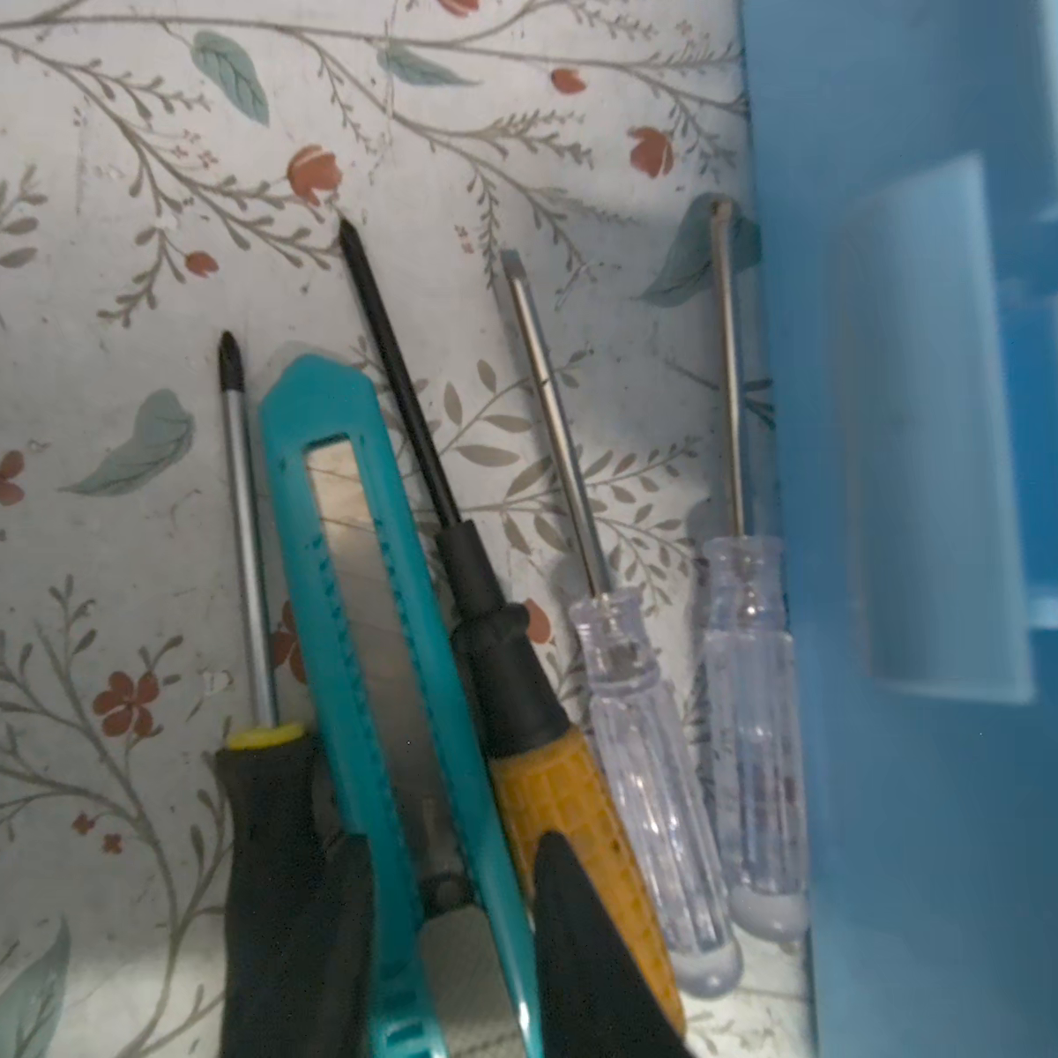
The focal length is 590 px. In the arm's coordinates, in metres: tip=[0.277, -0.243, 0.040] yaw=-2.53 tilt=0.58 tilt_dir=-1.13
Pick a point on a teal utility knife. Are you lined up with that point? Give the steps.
Teal utility knife: pixel (337, 567)
Going straight down, the gripper lands at: (433, 822)
Offset right in the picture ≈ -0.019 m
Offset up in the picture ≈ 0.046 m
Picture right, in the arm's axes = (cos(yaw), sin(yaw)) = (cos(-2.53), sin(-2.53)) = (-0.819, -0.574)
Picture up, in the arm's axes = (-sin(yaw), cos(yaw)) = (0.574, -0.819)
Move = offset right · picture right + offset up · picture up = -0.019 · (-0.819, -0.574) + 0.046 · (0.574, -0.819) = (0.042, -0.027) m
New position = tip + move = (0.277, -0.243) + (0.042, -0.027) = (0.319, -0.270) m
Length of the move = √(0.042² + (-0.027)²) = 0.050 m
Lined up (within 0.02 m)? 0.050 ≥ 0.02, so no
